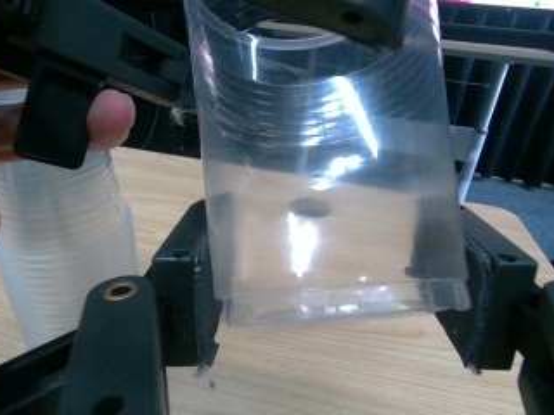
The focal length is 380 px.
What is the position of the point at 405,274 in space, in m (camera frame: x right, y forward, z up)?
(0.027, 0.078, -0.014)

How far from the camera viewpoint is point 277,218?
0.08 meters

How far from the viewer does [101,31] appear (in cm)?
10.5

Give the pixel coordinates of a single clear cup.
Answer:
[328, 173]

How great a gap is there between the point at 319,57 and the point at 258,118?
0.02 meters

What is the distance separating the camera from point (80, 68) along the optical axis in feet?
0.35

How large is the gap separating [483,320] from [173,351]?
0.217 ft

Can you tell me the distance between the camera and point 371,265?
0.08m

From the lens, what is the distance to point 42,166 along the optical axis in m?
0.17

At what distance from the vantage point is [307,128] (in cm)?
8.0

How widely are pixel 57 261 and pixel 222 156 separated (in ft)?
0.49

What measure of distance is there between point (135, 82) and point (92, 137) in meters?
0.02

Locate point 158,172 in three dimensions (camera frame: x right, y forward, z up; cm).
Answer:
(-15.4, 49.4, 4.6)

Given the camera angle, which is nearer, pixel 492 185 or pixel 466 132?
pixel 466 132

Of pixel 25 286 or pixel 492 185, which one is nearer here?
pixel 25 286

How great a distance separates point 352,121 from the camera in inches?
3.15

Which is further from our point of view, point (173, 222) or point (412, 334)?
point (173, 222)

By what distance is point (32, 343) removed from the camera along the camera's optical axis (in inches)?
8.66
